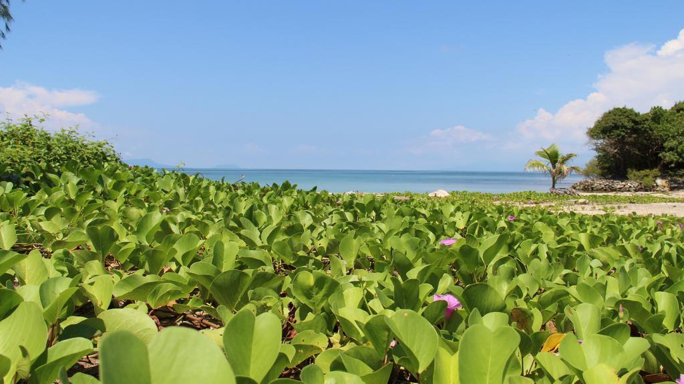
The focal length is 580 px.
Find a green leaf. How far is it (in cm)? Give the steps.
Position in the image: (415, 337)
Edge pixels: (399, 309), (429, 363)
Span in pixels = √((429 - 399)² + (363 - 309)²) = 62 px
Actual span ≈ 7.0 cm
Distance from the camera = focal length × actual span / span in pixels = 580 × 7.0 / 62 = 65.5 cm
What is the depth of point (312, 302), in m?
0.68
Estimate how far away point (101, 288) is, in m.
0.67
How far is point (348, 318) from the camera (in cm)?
66.8
